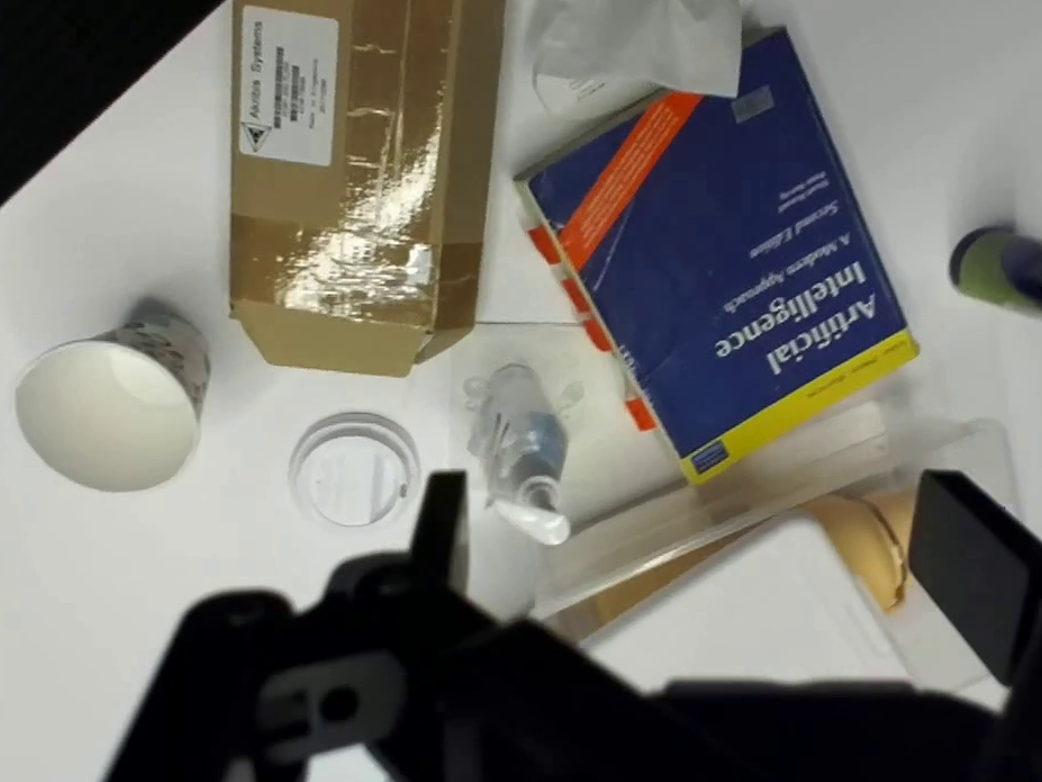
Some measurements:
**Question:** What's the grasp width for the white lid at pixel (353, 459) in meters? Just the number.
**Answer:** 0.087

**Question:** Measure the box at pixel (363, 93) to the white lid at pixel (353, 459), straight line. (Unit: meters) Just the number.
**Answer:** 0.239

